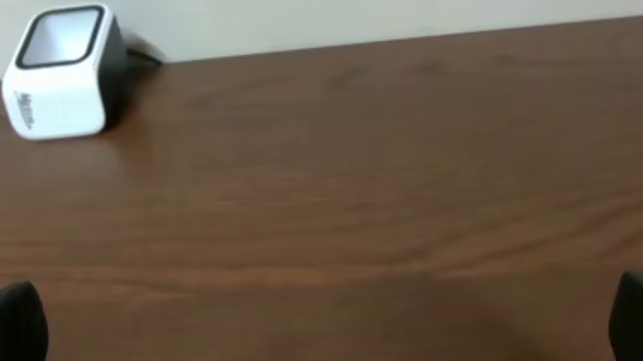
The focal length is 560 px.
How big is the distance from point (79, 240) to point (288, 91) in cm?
22.9

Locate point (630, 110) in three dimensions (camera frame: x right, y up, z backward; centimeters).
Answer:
(24.0, 5.5, -42.7)

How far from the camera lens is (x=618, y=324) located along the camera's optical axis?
0.317 feet

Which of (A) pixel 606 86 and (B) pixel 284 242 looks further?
(A) pixel 606 86

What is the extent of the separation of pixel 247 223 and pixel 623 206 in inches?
9.31

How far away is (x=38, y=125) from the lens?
0.482 metres

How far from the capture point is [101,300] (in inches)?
13.04

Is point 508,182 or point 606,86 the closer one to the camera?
point 508,182

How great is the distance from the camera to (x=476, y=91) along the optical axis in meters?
0.479

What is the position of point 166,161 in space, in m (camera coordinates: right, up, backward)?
(-0.123, 0.016, -0.443)

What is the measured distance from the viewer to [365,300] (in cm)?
30.7

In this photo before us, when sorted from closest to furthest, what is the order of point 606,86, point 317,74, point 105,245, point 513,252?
point 513,252 < point 105,245 < point 606,86 < point 317,74

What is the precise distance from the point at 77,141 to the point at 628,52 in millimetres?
510

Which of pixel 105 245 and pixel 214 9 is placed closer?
pixel 105 245

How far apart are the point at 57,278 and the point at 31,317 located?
28.7 centimetres

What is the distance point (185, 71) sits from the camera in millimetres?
583

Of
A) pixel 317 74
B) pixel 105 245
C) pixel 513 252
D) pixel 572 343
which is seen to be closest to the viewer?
pixel 572 343

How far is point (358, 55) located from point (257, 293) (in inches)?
12.55

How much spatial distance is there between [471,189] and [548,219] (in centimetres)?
5.3

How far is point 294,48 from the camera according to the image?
0.594 metres

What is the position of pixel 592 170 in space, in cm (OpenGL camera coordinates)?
(18.3, 0.7, -37.4)

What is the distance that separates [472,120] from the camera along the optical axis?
44.0 centimetres

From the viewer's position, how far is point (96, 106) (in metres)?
0.472
